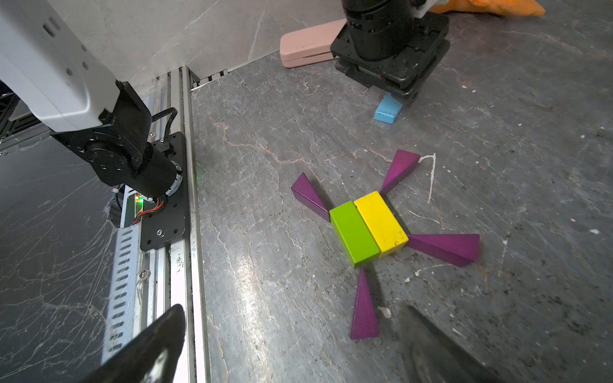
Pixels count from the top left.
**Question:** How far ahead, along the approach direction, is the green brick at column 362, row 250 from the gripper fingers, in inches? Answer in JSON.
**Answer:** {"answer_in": 4.3}

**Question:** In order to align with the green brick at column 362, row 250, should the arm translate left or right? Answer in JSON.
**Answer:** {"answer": "right"}

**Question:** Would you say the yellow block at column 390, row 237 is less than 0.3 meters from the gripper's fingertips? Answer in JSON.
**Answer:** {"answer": true}

